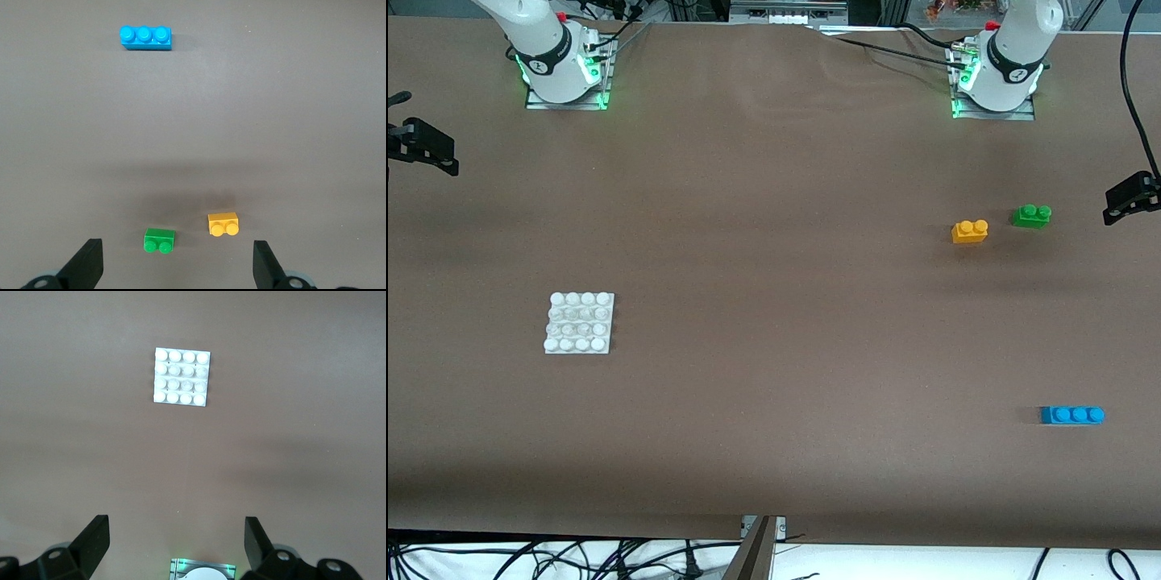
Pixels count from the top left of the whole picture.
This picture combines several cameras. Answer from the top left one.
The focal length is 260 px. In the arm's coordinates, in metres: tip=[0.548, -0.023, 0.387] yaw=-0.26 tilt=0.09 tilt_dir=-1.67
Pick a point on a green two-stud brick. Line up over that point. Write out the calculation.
Green two-stud brick: at (159, 240)
Going straight down, the gripper lands at: (188, 146)
Error right in the picture ~ -0.066 m
Error up in the picture ~ -0.192 m
Picture right, in the arm's axes = (cos(yaw), sin(yaw)) = (cos(-0.26), sin(-0.26)) = (0.966, -0.257)
Picture up, in the arm's axes = (-sin(yaw), cos(yaw)) = (0.257, 0.966)
Move = error right * picture right + error up * picture up = -0.066 * (0.966, -0.257) + (-0.192) * (0.257, 0.966) = (-0.113, -0.169) m
Target = tip + move = (0.548, -0.023) + (-0.113, -0.169) = (0.435, -0.192) m
Length of the move = sqrt((-0.113)**2 + (-0.169)**2) = 0.203 m
Already lined up (within 0.02 m)? 0.203 >= 0.02, so no
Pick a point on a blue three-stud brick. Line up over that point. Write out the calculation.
Blue three-stud brick: at (145, 38)
Going straight down, the gripper lands at: (188, 146)
Error right in the picture ~ -0.072 m
Error up in the picture ~ 0.213 m
Picture right, in the arm's axes = (cos(yaw), sin(yaw)) = (cos(-0.26), sin(-0.26)) = (0.966, -0.257)
Picture up, in the arm's axes = (-sin(yaw), cos(yaw)) = (0.257, 0.966)
Move = error right * picture right + error up * picture up = -0.072 * (0.966, -0.257) + 0.213 * (0.257, 0.966) = (-0.015, 0.224) m
Target = tip + move = (0.548, -0.023) + (-0.015, 0.224) = (0.533, 0.201) m
Length of the move = sqrt((-0.015)**2 + 0.224**2) = 0.225 m
Already lined up (within 0.02 m)? 0.225 >= 0.02, so no
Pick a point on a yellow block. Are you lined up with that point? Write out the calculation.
Yellow block: at (223, 223)
Going straight down, the gripper lands at: (188, 146)
Error right in the picture ~ 0.071 m
Error up in the picture ~ -0.160 m
Picture right, in the arm's axes = (cos(yaw), sin(yaw)) = (cos(-0.26), sin(-0.26)) = (0.966, -0.257)
Picture up, in the arm's axes = (-sin(yaw), cos(yaw)) = (0.257, 0.966)
Move = error right * picture right + error up * picture up = 0.071 * (0.966, -0.257) + (-0.160) * (0.257, 0.966) = (0.027, -0.173) m
Target = tip + move = (0.548, -0.023) + (0.027, -0.173) = (0.575, -0.196) m
Length of the move = sqrt(0.027**2 + (-0.173)**2) = 0.175 m
Lined up (within 0.02 m)? 0.175 >= 0.02, so no
